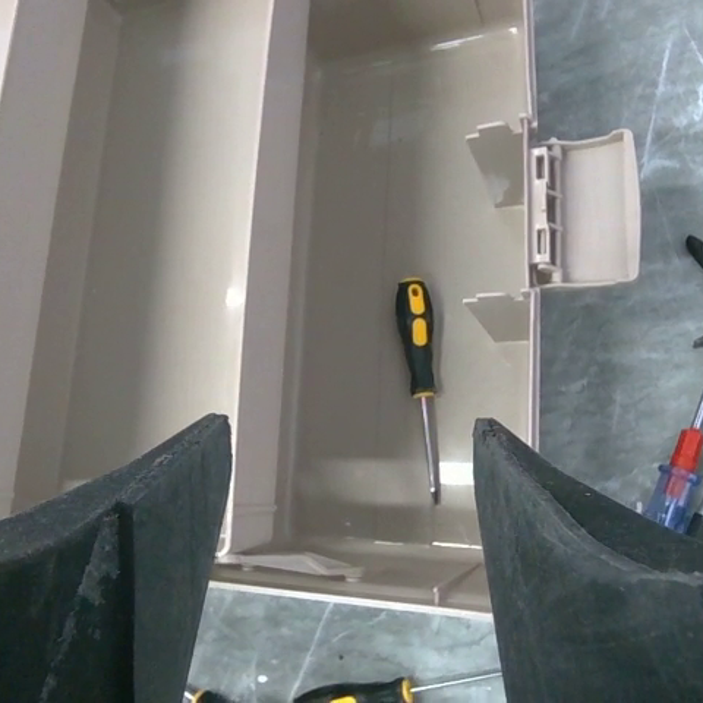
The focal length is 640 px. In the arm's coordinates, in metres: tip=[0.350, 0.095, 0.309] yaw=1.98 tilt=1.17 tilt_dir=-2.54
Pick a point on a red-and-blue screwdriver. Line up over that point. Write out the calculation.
Red-and-blue screwdriver: at (686, 469)
Spot straight below the gripper: (550, 483)
Offset right in the image ≈ 0.081 m
Offset up in the image ≈ 0.006 m
Image right, in the arm's axes = (cos(yaw), sin(yaw)) = (cos(1.98), sin(1.98)) = (-0.398, 0.917)
Image up, in the arm's axes = (-sin(yaw), cos(yaw)) = (-0.917, -0.398)
Move = offset right · image right + offset up · image up = 0.081 · (-0.398, 0.917) + 0.006 · (-0.917, -0.398) = (-0.038, 0.072) m
New position = tip + move = (0.350, 0.095) + (-0.038, 0.072) = (0.312, 0.167) m
Distance to move = √((-0.038)² + 0.072²) = 0.081 m
Lined up before moving (within 0.02 m)? 0.081 ≥ 0.02, so no
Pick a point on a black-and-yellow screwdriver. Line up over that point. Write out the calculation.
Black-and-yellow screwdriver: at (416, 344)
Spot straight below the gripper: (550, 483)
Offset right in the image ≈ -0.080 m
Offset up in the image ≈ 0.095 m
Image right, in the arm's axes = (cos(yaw), sin(yaw)) = (cos(1.98), sin(1.98)) = (-0.398, 0.917)
Image up, in the arm's axes = (-sin(yaw), cos(yaw)) = (-0.917, -0.398)
Move = offset right · image right + offset up · image up = -0.080 · (-0.398, 0.917) + 0.095 · (-0.917, -0.398) = (-0.055, -0.111) m
New position = tip + move = (0.350, 0.095) + (-0.055, -0.111) = (0.295, -0.016) m
Distance to move = √((-0.055)² + (-0.111)²) = 0.124 m
Lined up before moving (within 0.02 m)? 0.124 ≥ 0.02, so no
